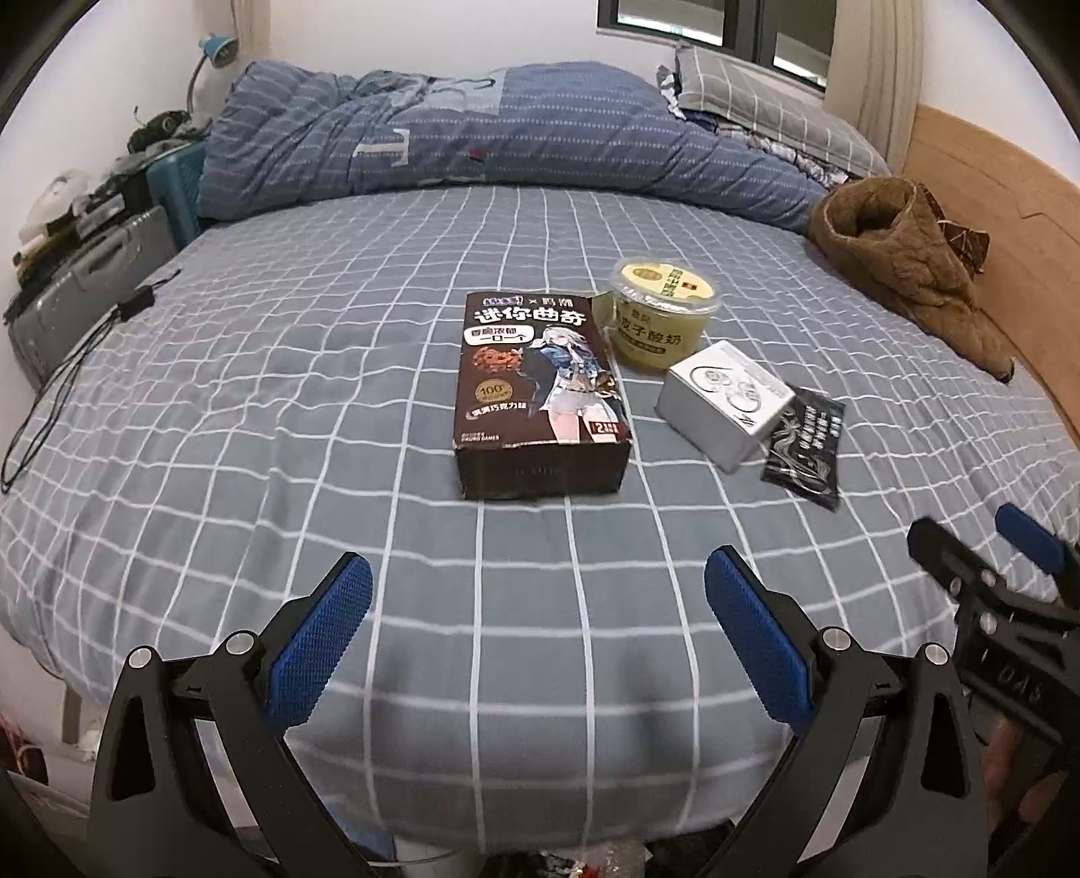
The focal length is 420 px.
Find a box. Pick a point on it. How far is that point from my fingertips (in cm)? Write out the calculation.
Where the fingertips would meet: at (535, 552), depth ≈ 13.1 cm
Box: at (541, 422), depth ≈ 20.6 cm
Forward = object depth - fingertip depth = 20.6 - 13.1 = 7.5 cm
Right of the fingertips ≈ 0.3 cm
Down from the fingertips ≈ -4.5 cm
Straight-line distance = sqrt(forward^2 + right^2 + down^2) = sqrt(7.5^2 + 0.3^2 + (-4.5)^2) = 8.8 cm
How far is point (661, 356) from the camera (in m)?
0.299
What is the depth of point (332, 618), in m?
0.085
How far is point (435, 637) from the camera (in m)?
0.170
